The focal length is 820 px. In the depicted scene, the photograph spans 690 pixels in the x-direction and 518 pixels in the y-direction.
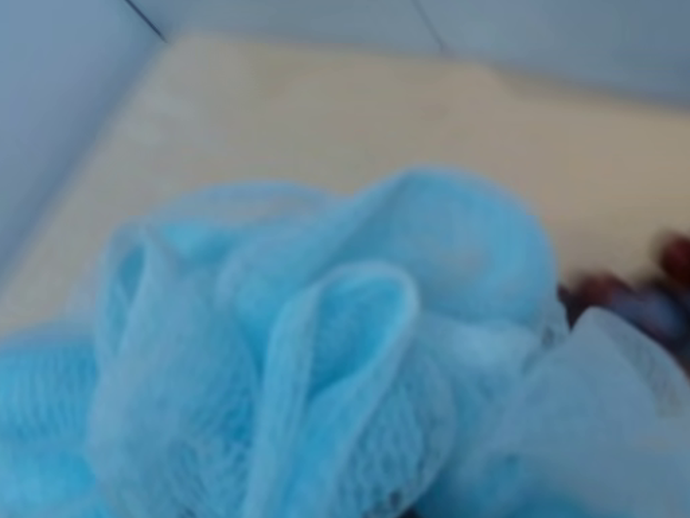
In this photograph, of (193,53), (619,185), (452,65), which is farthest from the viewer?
(193,53)

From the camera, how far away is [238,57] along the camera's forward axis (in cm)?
73.1

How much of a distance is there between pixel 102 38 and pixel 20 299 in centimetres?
29.1

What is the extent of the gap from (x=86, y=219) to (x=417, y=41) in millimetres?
334

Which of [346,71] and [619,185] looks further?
[346,71]

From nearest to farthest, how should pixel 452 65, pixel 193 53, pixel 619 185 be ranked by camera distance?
pixel 619 185, pixel 452 65, pixel 193 53

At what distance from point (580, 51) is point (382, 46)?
174 mm

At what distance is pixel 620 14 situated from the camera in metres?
0.468

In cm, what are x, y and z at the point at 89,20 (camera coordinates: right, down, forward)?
(-25.4, -23.6, 84.6)

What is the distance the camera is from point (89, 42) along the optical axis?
85.2 centimetres

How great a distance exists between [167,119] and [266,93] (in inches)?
4.44

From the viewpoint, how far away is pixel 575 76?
20.13 inches

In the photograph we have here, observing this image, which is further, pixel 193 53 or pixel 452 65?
pixel 193 53

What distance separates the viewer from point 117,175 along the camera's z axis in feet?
2.447

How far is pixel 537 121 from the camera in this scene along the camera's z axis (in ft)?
1.677

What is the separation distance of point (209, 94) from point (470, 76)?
0.853 ft

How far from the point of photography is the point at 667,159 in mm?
447

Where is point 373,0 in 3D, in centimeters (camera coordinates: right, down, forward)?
(2.0, -18.0, 58.7)

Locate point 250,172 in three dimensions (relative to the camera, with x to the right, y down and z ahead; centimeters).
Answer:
(-7.2, -6.6, 64.1)

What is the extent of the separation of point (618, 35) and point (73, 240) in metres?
0.481

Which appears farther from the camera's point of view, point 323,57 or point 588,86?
point 323,57

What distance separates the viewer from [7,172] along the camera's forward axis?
82.7cm

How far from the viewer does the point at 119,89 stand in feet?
2.879
